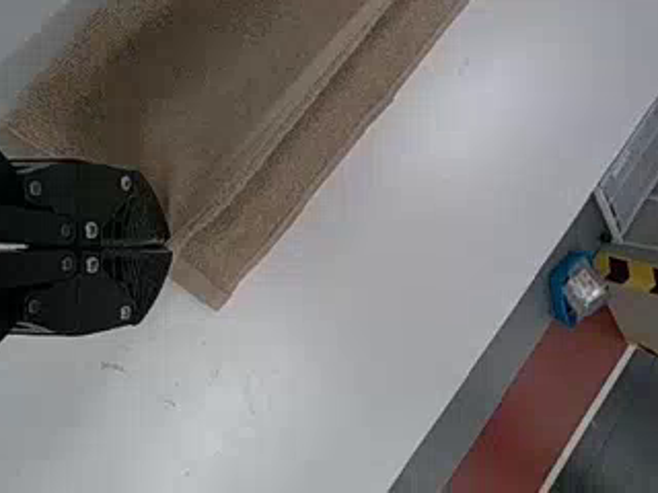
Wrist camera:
less depth (the spot at x=510, y=296 vs the spot at x=582, y=261) = The spot at x=510, y=296.
the spot at x=389, y=23 camera distance = 331 mm.
more distant of the spot at x=607, y=395 / the spot at x=408, y=323 = The spot at x=607, y=395.
distance camera to the spot at x=476, y=163 = 415 mm.
depth at the spot at x=486, y=397 = 2076 mm.
3D distance between the spot at x=476, y=163 and the spot at x=582, y=261 = 1890 mm.
the spot at x=408, y=323 ↔ the spot at x=607, y=395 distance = 2970 mm.
